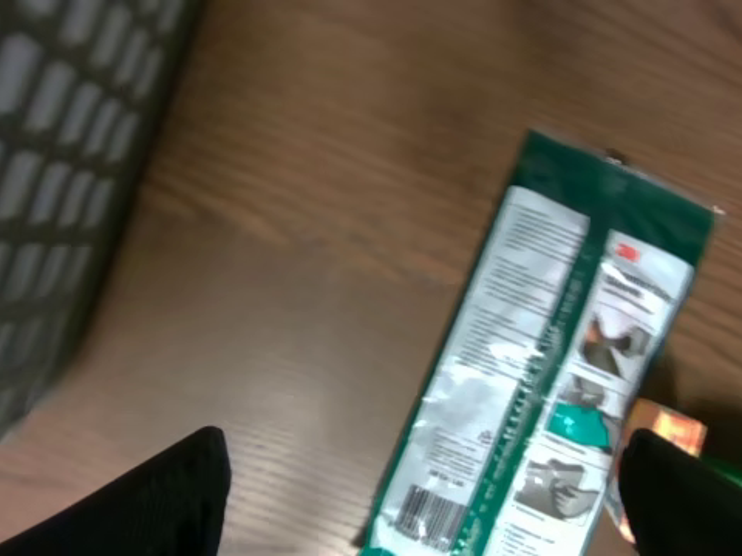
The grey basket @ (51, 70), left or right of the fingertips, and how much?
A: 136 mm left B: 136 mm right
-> A
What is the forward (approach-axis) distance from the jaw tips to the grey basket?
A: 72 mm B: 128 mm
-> B
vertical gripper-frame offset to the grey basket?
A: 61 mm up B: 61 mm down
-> A
